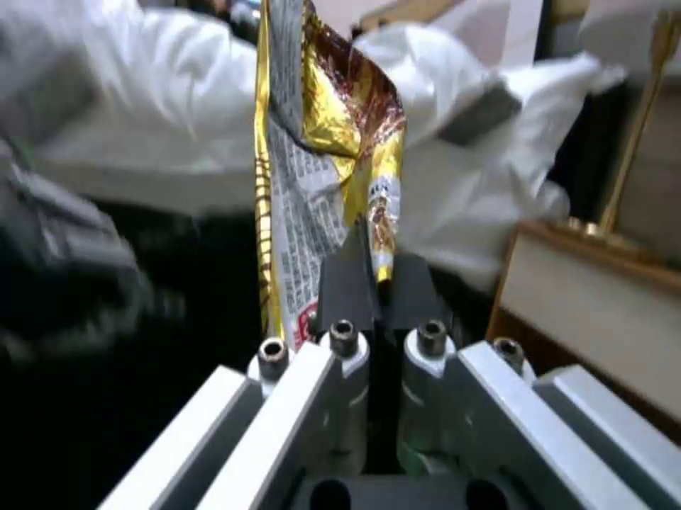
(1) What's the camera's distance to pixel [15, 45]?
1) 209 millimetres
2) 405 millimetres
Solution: 2)
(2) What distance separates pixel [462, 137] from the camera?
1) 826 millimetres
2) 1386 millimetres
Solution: 1)
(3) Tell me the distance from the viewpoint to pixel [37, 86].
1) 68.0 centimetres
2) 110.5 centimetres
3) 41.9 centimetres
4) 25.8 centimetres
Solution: 3)
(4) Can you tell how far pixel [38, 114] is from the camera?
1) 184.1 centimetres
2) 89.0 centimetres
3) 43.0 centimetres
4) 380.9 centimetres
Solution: 3)
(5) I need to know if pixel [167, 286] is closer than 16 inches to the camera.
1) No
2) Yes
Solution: 1)
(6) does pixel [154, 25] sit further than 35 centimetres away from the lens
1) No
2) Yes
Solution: 2)
